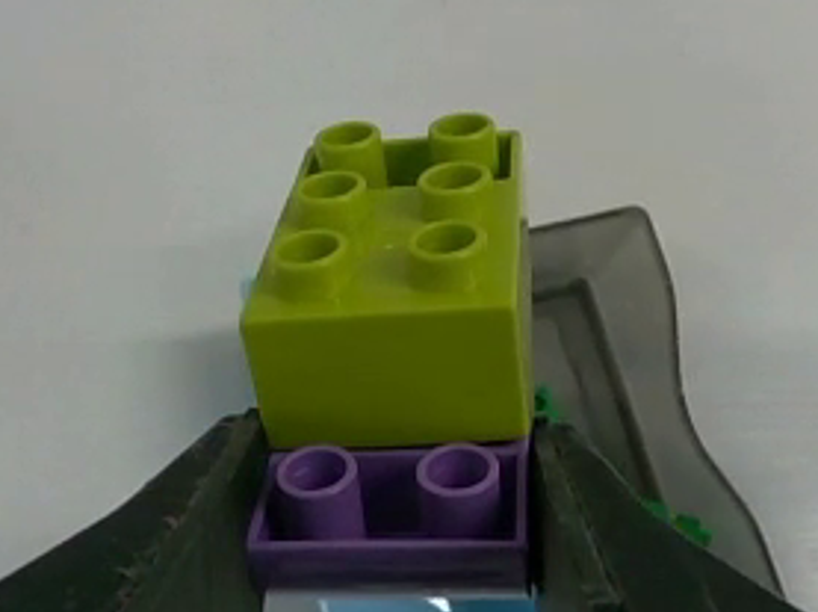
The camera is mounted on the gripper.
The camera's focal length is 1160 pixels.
(1) If the purple brick at (x=352, y=521) were slid to the small green brick at (x=391, y=300), which way would it move in the image, down or up?
Solution: Up.
(2) With the gripper camera view in mind, would the small green brick at (x=391, y=300) be narrower than 2 centimeters?
Solution: No.
